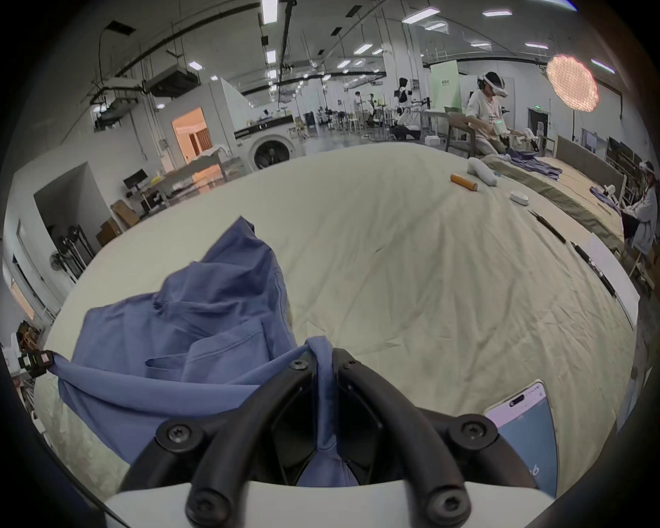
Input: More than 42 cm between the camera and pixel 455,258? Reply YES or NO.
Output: NO
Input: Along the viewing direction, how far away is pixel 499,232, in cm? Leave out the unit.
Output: 23.9
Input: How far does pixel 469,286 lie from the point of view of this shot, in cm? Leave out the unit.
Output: 18.5
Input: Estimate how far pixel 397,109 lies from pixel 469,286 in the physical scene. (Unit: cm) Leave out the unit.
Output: 525.5
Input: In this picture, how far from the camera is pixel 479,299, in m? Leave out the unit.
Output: 0.171
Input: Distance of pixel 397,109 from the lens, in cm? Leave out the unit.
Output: 364.6
